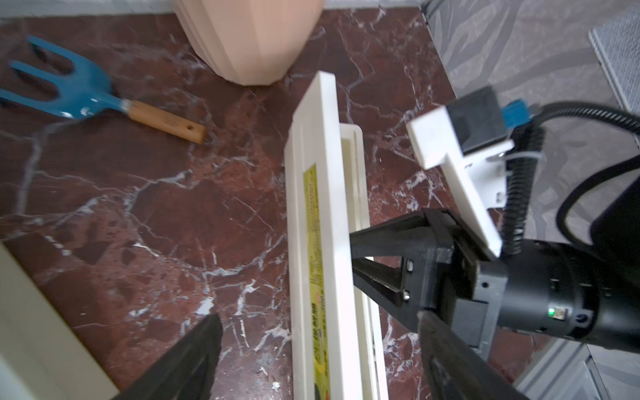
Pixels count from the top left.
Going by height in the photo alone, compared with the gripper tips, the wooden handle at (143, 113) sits higher.
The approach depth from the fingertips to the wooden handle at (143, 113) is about 21 cm.
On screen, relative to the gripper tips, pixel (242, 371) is lower.
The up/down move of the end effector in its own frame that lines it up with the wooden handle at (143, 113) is 5 cm up.
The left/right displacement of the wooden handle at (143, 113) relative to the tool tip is 20 cm left.
